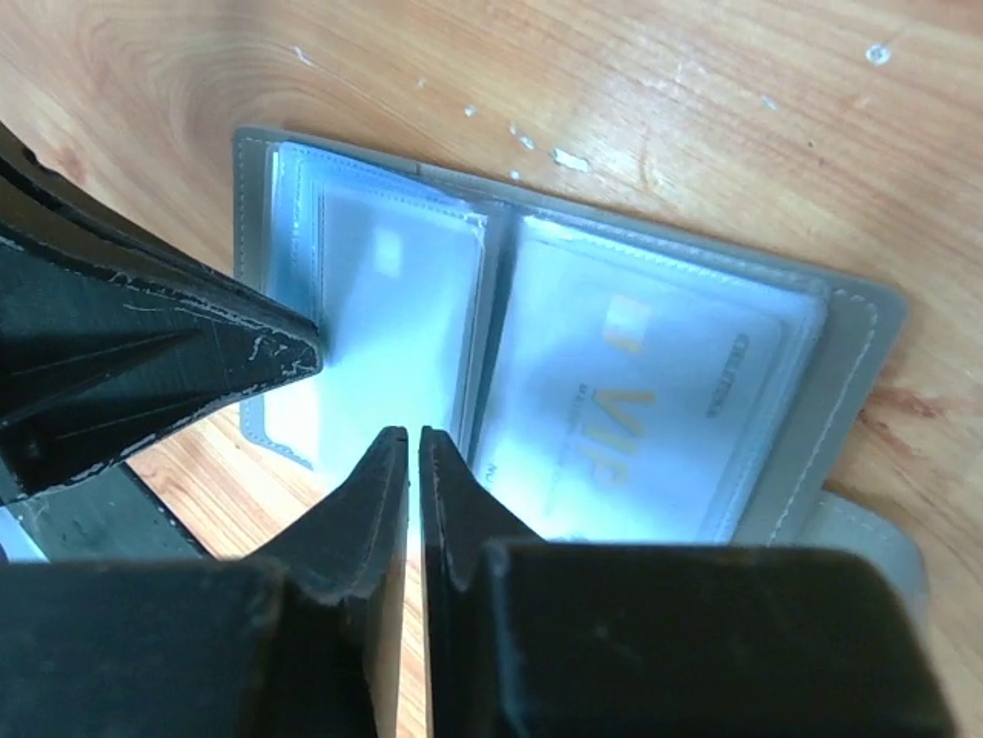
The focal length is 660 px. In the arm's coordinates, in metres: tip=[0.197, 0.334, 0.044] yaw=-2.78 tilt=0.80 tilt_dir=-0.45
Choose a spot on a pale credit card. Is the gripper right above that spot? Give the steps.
Pale credit card: at (638, 398)
Going straight down, the gripper lands at: (449, 407)
Gap right in the image ≈ 0.046 m
Gap up in the image ≈ 0.011 m
Image right, in the arm's axes = (cos(yaw), sin(yaw)) = (cos(-2.78), sin(-2.78)) = (-0.935, -0.354)
Image up, in the arm's axes = (-sin(yaw), cos(yaw)) = (0.354, -0.935)
Move = gap right × image right + gap up × image up = 0.046 × (-0.935, -0.354) + 0.011 × (0.354, -0.935) = (-0.039, -0.027) m
Target = tip + move = (0.197, 0.334) + (-0.039, -0.027) = (0.158, 0.307) m
Length of the move = √((-0.039)² + (-0.027)²) = 0.047 m
Lined up (within 0.02 m)? 0.047 ≥ 0.02, so no
